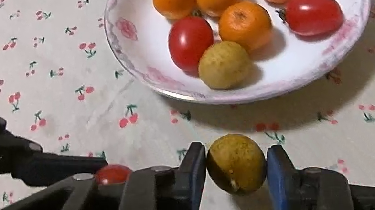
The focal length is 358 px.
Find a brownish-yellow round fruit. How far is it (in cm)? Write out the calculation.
Location: (236, 165)
Edge pixels: (236, 134), (236, 194)
Size in the image = 194 - 134 = 60 px
True size: about 2.5 cm
Depth = focal length * true size / size in the image = 358 * 2.5 / 60 = 14.9 cm
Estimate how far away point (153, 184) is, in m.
0.088
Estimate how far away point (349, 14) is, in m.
0.226
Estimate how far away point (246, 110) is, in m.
0.224
